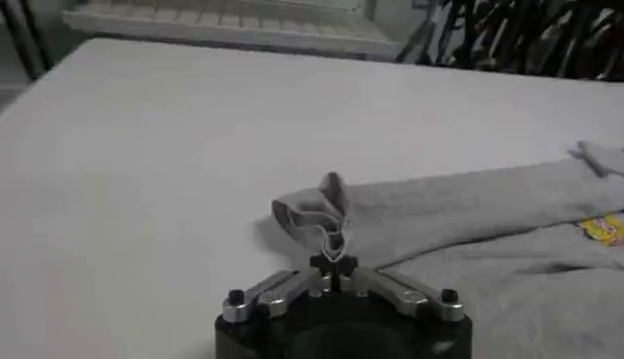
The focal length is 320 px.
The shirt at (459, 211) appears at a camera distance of 287mm.
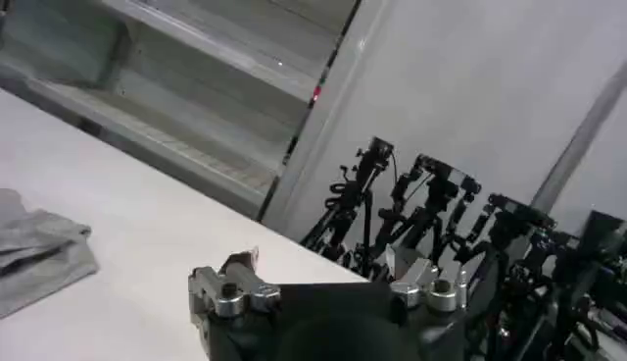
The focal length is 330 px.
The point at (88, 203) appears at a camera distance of 448mm.
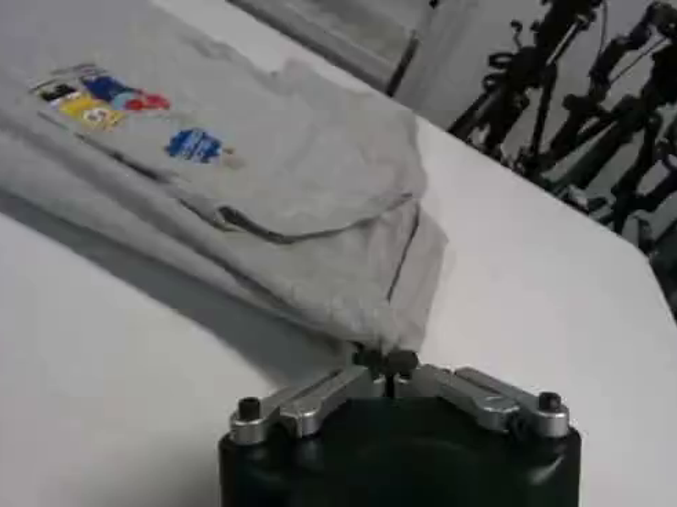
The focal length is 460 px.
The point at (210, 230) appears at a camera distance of 276mm.
